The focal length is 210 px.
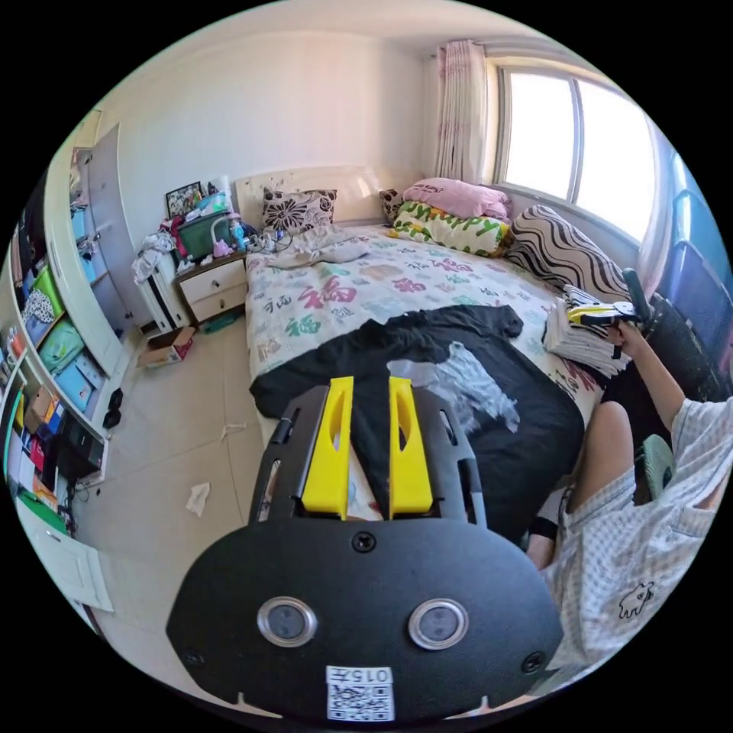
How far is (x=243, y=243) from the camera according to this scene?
129.1 cm

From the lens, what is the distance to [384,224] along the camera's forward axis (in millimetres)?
1830

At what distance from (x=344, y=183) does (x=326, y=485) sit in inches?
93.11

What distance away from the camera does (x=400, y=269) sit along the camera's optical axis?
0.94 metres

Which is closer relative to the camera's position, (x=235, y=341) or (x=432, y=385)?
(x=432, y=385)

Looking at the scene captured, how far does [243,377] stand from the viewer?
1.11 metres

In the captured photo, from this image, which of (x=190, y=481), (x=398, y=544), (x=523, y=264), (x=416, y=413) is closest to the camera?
(x=398, y=544)

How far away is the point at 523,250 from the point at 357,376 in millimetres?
1542

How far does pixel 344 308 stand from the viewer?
679 millimetres

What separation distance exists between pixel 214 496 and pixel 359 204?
8.184ft

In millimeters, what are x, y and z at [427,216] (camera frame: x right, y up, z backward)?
(458, 1246, -1407)

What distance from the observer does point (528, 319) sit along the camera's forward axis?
2.184ft

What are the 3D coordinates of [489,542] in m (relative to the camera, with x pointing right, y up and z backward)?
(0.032, -0.046, -0.042)

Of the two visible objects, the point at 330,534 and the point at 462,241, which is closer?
the point at 330,534

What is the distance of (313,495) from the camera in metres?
0.06

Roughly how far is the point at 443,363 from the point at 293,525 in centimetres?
49.8

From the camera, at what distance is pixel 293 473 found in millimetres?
67

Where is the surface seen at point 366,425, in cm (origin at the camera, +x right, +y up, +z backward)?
(-0.6, -9.7, -38.6)

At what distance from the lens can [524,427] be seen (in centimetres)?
37.8

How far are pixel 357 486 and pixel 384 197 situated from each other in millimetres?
2381

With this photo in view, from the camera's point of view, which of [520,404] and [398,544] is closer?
[398,544]

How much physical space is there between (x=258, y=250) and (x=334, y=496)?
1.68 m

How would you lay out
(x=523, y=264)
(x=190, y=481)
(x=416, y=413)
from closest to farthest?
1. (x=416, y=413)
2. (x=190, y=481)
3. (x=523, y=264)
